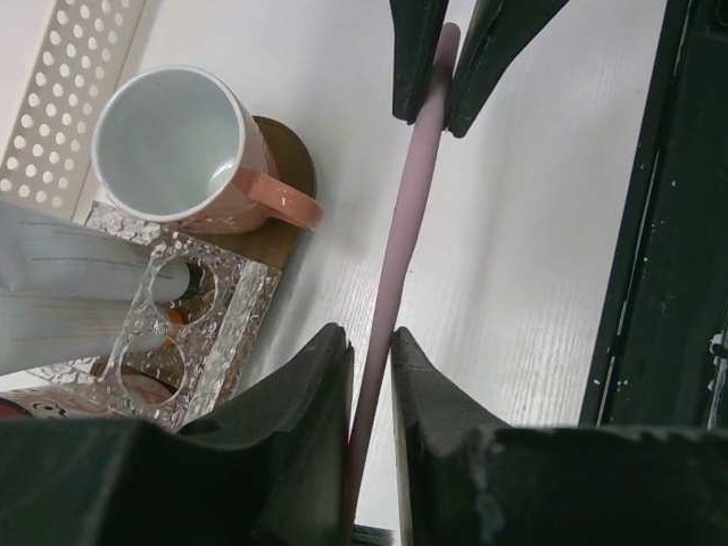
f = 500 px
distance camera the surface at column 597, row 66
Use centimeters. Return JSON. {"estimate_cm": 35.2}
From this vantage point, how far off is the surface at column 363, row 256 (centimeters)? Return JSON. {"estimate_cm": 36.1}
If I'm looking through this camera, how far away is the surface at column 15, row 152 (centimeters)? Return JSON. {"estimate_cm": 32.9}
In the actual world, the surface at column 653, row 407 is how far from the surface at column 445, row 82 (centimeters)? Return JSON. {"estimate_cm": 28.0}
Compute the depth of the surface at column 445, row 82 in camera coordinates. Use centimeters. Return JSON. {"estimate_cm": 15.3}
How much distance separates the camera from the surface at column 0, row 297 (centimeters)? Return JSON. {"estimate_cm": 21.3}
